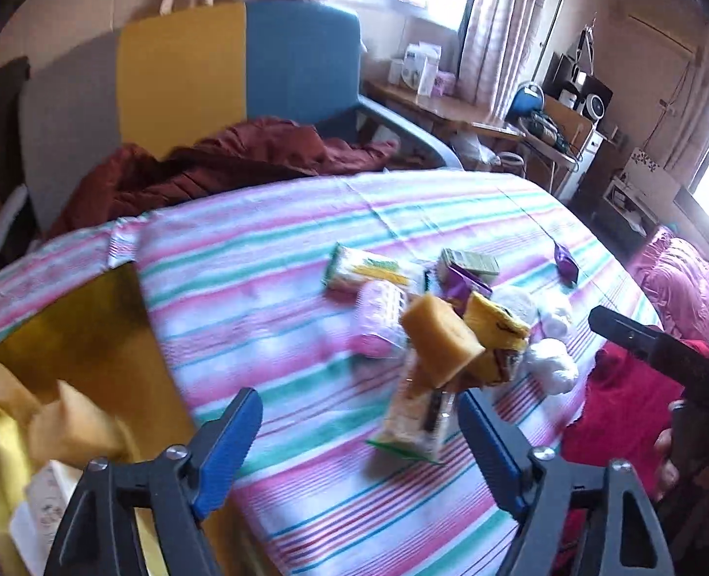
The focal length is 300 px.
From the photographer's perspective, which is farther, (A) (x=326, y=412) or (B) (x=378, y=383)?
(B) (x=378, y=383)

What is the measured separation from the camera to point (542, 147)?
4.387ft

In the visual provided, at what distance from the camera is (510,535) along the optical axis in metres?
0.15

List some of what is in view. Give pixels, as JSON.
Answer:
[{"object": "white printed carton", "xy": [42, 504]}, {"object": "gold-lined open cardboard box", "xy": [96, 319]}, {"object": "tan sponge block", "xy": [72, 430]}]

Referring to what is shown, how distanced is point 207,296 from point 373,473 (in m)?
0.22

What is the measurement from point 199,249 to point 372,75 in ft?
4.07

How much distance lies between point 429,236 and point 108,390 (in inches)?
16.06

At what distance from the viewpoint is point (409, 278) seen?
0.31 metres

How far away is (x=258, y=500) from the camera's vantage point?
15.9 cm

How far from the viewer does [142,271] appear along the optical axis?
278 mm

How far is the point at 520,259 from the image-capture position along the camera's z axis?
405 mm

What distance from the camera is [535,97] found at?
4.677 feet

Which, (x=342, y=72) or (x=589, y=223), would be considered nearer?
(x=342, y=72)

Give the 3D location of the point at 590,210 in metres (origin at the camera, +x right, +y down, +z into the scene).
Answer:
(2.033, -0.712, 1.955)

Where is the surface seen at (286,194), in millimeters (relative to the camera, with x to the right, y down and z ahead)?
(-96, -133, 407)

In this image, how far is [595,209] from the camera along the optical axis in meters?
1.91

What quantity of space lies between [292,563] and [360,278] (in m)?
0.25

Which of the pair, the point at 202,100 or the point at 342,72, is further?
the point at 342,72
